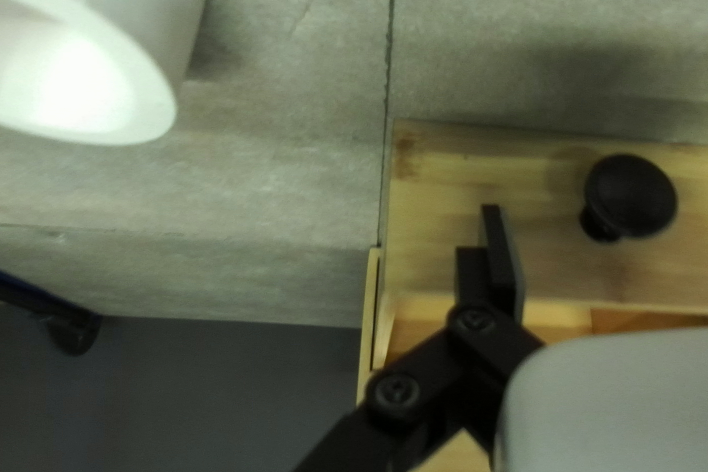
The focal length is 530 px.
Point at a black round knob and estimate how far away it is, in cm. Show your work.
Pixel: (631, 196)
Opposite edges: (584, 198), (677, 198)
Apparent size = 677 - 584 = 93 px
Real size: about 2.9 cm
Depth = focal length * real size / apparent size = 530 * 2.9 / 93 = 16.5 cm
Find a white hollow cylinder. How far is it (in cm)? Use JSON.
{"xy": [158, 4], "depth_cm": 11.2}
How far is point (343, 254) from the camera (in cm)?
36.1
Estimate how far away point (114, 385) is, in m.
0.600
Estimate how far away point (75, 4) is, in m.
0.094
